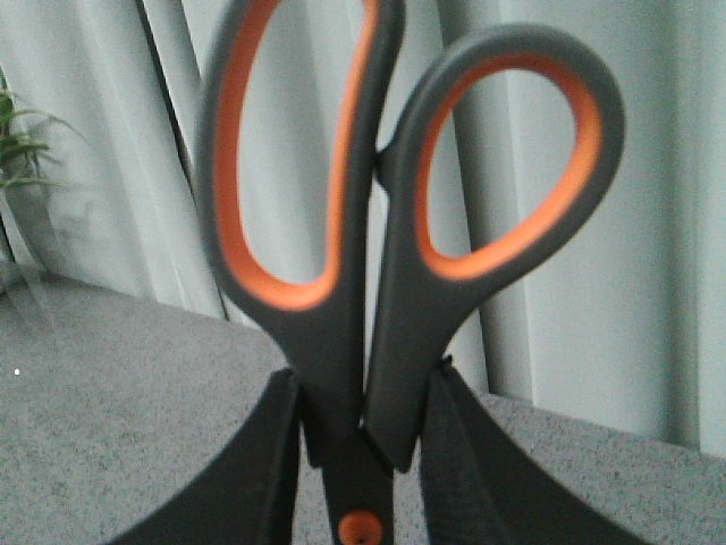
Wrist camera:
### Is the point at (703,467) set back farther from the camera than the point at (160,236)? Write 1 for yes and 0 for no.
0

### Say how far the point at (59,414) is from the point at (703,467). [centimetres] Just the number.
53.4

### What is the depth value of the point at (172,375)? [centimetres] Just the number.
56.7

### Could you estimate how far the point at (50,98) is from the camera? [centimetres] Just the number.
70.2

